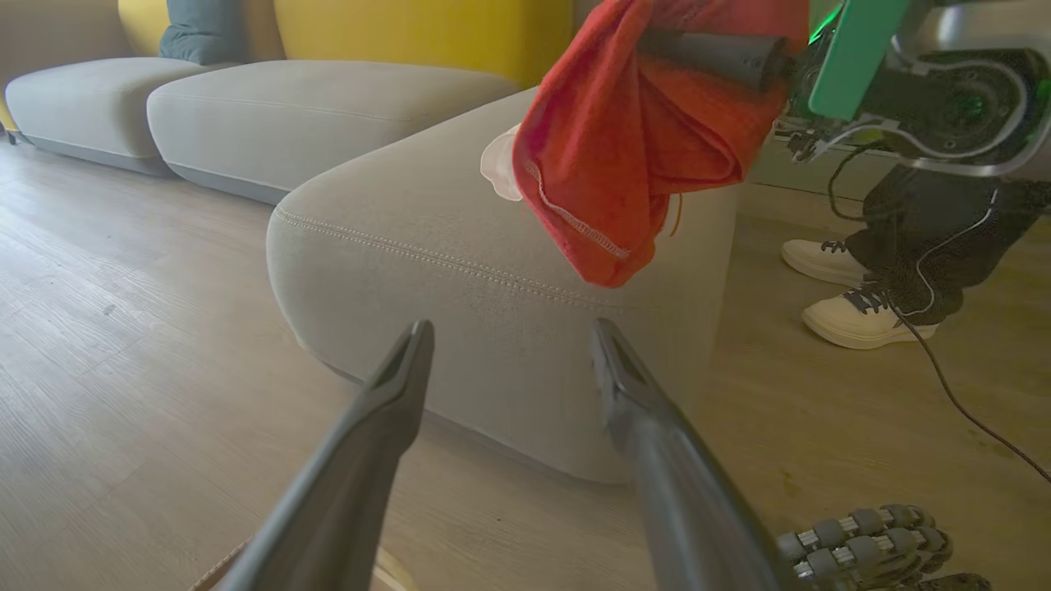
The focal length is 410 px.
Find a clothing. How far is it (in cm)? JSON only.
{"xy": [644, 130], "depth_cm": 23.1}
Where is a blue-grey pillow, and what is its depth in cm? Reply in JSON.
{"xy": [202, 39], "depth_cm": 130.5}
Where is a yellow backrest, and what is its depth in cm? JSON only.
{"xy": [502, 38], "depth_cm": 111.7}
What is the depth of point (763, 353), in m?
0.780
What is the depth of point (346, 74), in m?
1.037
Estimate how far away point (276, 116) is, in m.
0.928
